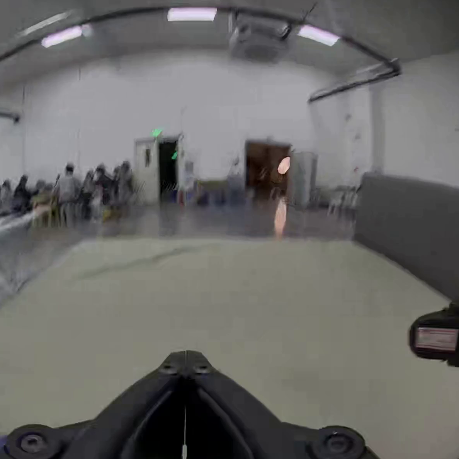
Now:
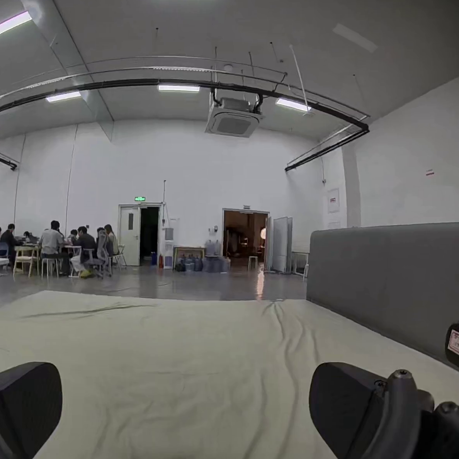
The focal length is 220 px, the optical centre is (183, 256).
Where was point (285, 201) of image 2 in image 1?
[308, 134]
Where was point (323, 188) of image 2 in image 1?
[347, 124]
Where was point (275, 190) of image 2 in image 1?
[298, 122]
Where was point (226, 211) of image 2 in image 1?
[248, 142]
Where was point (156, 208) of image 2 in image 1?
[174, 141]
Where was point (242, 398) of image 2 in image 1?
[349, 347]
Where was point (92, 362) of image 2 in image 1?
[190, 324]
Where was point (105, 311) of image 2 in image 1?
[166, 257]
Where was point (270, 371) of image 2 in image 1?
[359, 318]
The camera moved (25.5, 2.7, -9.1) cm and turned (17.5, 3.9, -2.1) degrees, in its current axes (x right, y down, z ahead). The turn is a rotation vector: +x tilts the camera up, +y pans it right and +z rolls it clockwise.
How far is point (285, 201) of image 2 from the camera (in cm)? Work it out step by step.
Same point in image 1: (308, 134)
Lens distortion: too large to triangulate
Depth ≈ 725.5 cm
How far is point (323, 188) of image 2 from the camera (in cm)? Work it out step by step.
Same point in image 1: (347, 124)
Lens distortion: too large to triangulate
Depth ≈ 727.3 cm
